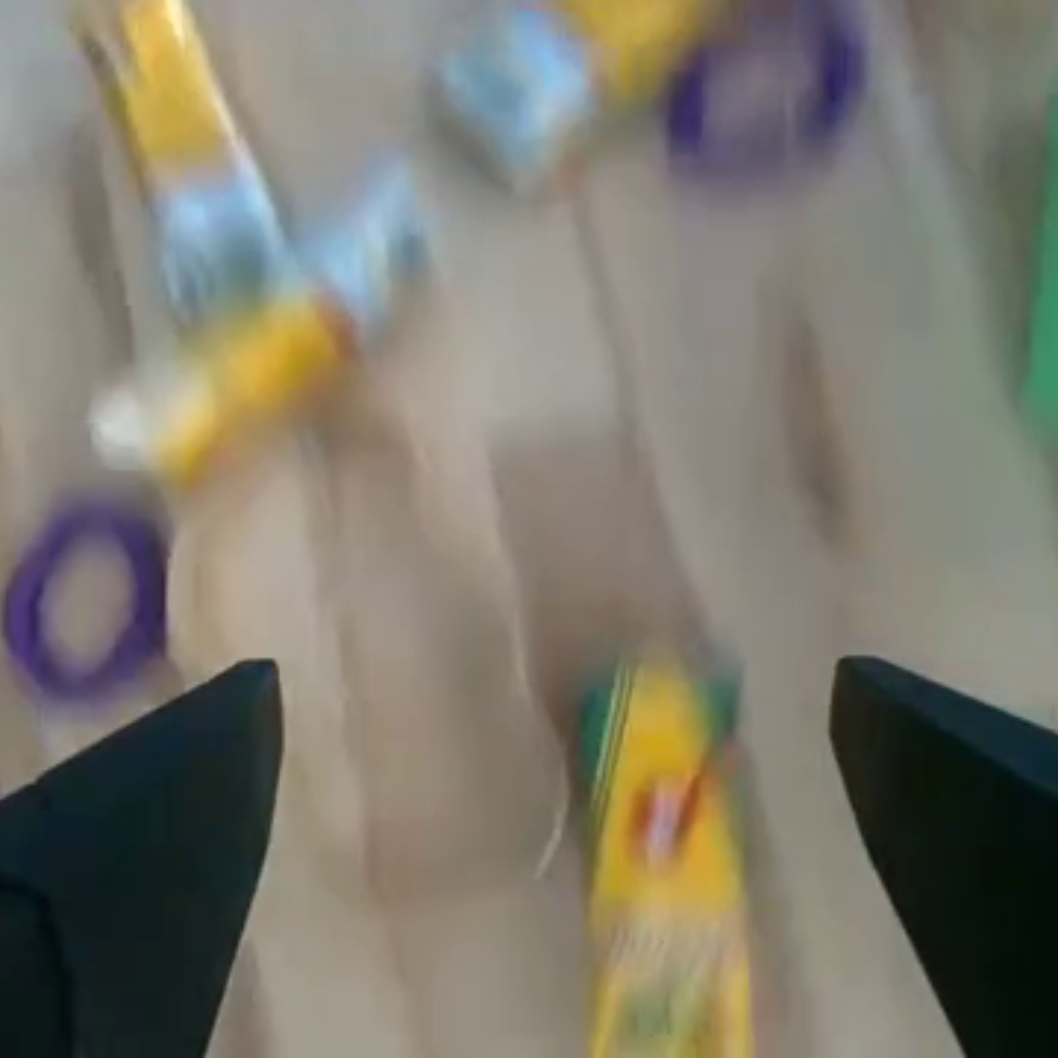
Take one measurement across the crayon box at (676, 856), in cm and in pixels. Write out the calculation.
Actual span ≈ 3.3 cm
Edges: (591, 858), (741, 855)
Span in pixels = √((741 − 591)² + (858 − 855)²) = 150 px
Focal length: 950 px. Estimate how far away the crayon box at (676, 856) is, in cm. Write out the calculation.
Depth = focal length × actual span / span in pixels = 950 × 3.3 / 150 = 20.9 cm
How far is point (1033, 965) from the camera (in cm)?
7.4
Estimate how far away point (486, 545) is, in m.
0.246
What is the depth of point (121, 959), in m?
0.067
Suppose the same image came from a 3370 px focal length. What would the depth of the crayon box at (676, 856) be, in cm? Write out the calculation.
Depth = focal length × actual span / span in pixels = 3370 × 3.3 / 150 = 74.1 cm
